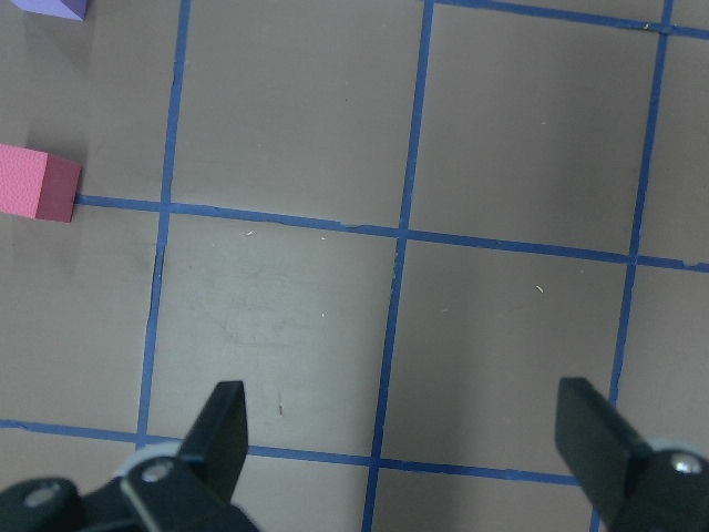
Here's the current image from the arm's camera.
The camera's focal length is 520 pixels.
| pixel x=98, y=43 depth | 0.509 m |
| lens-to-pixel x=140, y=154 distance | 0.514 m |
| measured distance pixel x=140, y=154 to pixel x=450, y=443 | 0.429 m |
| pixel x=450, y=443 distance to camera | 0.535 m |
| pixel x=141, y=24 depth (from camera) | 0.510 m |
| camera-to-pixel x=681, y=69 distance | 0.529 m |
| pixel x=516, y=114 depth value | 0.525 m |
